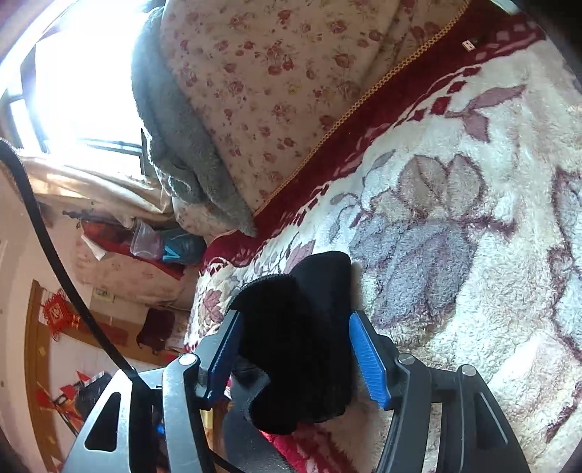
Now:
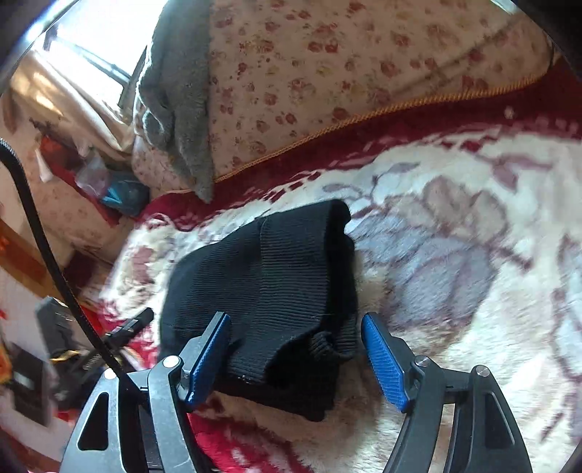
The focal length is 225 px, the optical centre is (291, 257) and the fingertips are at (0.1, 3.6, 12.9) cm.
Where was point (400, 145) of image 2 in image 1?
[382, 133]
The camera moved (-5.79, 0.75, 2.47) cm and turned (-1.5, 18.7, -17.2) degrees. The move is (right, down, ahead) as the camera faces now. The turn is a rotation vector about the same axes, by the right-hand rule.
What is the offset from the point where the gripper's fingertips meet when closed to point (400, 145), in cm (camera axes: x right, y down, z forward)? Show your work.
Match in image 1: (382, 133)
Lens distortion: significant, but it mostly cancels in the depth
Without the rotation = (382, 133) rotated by (1.5, -18.7, 17.2) degrees = (336, 157)
Disparity in x = 336 - 400 = -64 px
Pixels from centre = 336 - 291 = 45 px
Depth = (focal length * move right - pixels from centre * move ahead) / disparity = (225 * (-5.79) - 45 * 2.47) / (-64) = (-1302.75 - 111.15) / (-64) = -1413.9 / (-64) = 22.1 cm
Right of the camera: about 13.0 cm
Down from the camera: about -13.5 cm
Offset = (right, down, depth) - fingertips = (13.0, -13.5, 22.1) - (0.1, 3.6, 12.9) = (12.9, -17.1, 9.2) cm
Would closing now pinch that exact spot? no
